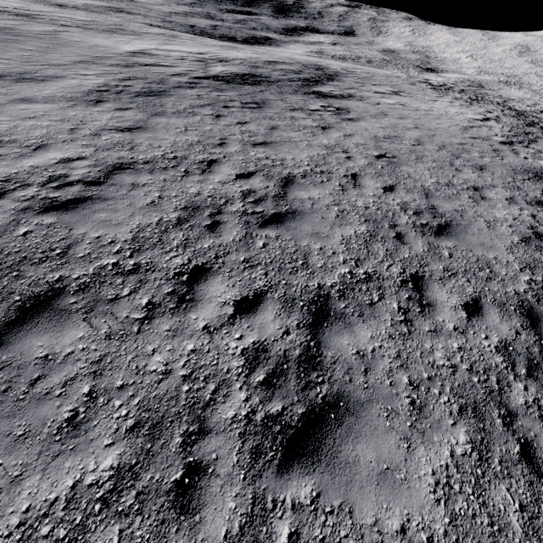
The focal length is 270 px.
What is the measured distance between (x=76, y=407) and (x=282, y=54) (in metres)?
35.6

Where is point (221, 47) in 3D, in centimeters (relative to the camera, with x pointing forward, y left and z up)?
(2391, 445, 1969)

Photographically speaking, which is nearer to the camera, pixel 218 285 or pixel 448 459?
pixel 448 459

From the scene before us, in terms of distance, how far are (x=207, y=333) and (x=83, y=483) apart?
1937 millimetres

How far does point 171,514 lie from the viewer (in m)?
2.57

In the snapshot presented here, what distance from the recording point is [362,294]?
15.8 feet

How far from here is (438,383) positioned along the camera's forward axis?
152 inches

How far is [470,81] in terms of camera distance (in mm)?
79875

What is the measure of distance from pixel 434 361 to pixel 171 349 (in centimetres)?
384

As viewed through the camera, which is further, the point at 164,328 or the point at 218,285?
the point at 218,285

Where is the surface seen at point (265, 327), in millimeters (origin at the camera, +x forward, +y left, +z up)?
(4078, 96, -835)

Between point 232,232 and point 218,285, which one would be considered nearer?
point 218,285

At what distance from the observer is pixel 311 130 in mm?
10477

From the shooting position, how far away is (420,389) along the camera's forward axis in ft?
12.4

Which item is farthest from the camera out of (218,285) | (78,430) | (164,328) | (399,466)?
(218,285)

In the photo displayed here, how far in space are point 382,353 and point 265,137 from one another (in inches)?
312

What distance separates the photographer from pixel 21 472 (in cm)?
262

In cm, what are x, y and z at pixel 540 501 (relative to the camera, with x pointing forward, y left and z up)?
(309, -306, -261)

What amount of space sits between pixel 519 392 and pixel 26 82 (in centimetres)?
1650

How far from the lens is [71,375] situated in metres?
3.25

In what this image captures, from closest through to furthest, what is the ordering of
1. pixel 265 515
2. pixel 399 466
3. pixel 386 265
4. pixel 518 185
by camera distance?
pixel 265 515, pixel 399 466, pixel 386 265, pixel 518 185

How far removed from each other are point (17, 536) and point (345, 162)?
31.8 ft

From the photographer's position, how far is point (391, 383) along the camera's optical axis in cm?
377
